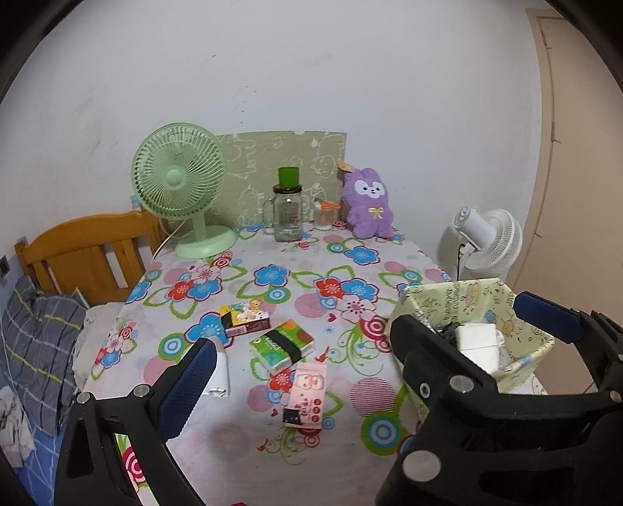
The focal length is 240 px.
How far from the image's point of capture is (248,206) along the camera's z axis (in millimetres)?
685

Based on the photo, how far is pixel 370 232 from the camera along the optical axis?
2.072 feet

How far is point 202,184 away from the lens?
0.426 metres

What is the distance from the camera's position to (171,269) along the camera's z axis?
19.52 inches

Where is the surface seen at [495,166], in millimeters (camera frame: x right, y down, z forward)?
(789, -461, 742)

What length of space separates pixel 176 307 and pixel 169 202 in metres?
0.217

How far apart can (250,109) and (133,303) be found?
1.866ft

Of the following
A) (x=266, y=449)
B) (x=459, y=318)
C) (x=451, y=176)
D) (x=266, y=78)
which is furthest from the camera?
(x=451, y=176)

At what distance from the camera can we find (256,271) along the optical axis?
1.620 ft

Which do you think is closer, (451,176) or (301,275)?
(301,275)

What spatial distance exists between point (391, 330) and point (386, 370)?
0.762 feet

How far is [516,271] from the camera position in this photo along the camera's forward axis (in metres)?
0.978

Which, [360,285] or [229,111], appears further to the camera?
[229,111]

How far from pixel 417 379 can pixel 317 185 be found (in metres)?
0.696

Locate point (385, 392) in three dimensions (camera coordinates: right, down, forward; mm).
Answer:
(89, 150, 263)

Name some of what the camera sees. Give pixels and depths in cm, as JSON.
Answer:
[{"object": "white fan", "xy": [490, 241], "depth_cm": 68.0}, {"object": "green tissue pack", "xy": [282, 344], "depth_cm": 30.0}, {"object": "small jar", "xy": [322, 216], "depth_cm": 66.4}, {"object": "purple plush bunny", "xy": [368, 202], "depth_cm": 62.3}, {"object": "pink pack", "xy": [307, 393], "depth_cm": 25.5}, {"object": "green lid", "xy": [289, 177], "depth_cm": 54.1}]

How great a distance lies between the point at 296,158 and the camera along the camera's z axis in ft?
2.095

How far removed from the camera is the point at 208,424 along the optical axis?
0.218m
